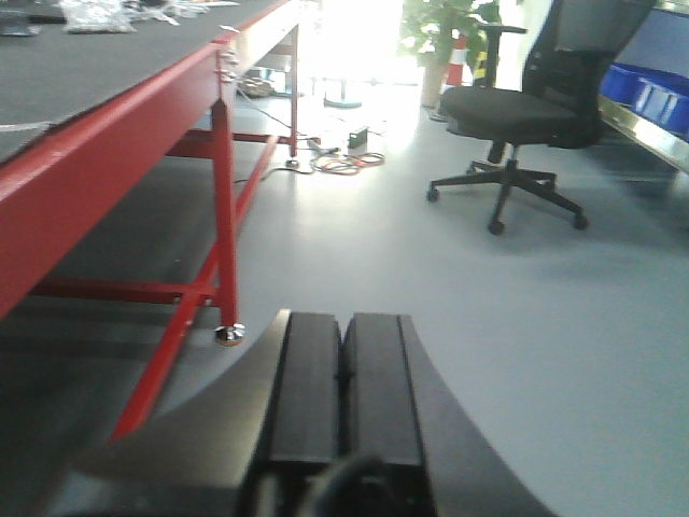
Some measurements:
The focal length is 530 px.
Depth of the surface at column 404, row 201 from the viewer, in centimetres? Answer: 234.3 cm.
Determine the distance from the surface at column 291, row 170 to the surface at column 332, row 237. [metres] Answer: 0.722 m.
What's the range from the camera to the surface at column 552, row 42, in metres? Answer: 2.185 m.
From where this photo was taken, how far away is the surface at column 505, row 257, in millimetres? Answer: 1936 mm.
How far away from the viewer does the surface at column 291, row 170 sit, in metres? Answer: 2.643 m.
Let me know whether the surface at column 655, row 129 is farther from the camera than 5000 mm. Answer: No.
